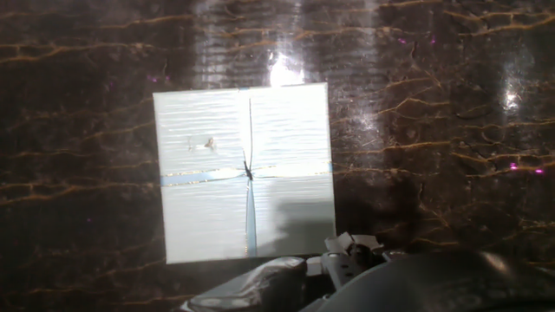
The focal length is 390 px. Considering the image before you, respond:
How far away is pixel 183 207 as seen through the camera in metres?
0.41

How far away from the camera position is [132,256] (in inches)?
16.56

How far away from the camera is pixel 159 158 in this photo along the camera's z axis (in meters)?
0.41

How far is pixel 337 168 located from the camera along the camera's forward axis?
1.363ft

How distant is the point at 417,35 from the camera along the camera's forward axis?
0.41 m

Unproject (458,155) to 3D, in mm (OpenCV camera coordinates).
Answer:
(184, -3, 414)

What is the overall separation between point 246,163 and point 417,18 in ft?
0.76

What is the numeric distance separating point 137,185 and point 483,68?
382mm

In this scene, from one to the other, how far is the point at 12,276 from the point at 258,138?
306 mm

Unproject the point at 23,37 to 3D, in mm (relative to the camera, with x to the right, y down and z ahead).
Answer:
(-272, -127, 412)

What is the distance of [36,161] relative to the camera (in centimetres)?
41.7

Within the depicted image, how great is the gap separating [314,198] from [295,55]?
0.15 meters

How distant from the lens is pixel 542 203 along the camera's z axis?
415mm

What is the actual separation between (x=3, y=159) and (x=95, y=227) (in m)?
0.12

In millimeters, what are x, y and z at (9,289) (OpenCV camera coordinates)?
(-296, 142, 423)

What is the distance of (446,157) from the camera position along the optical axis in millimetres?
414

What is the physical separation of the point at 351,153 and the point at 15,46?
37.2 centimetres

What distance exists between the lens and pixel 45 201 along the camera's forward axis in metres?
0.42
